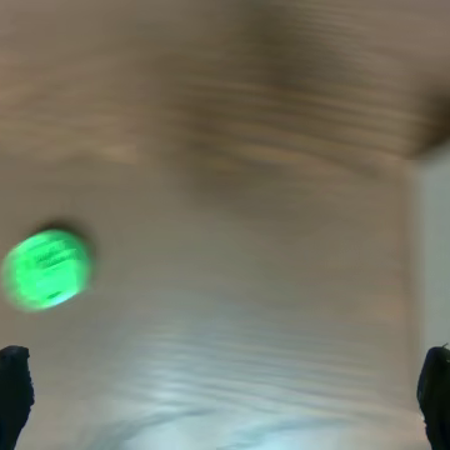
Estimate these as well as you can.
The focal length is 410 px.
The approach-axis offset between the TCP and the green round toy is 0.173 m.
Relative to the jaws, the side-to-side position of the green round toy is 0.120 m to the left.
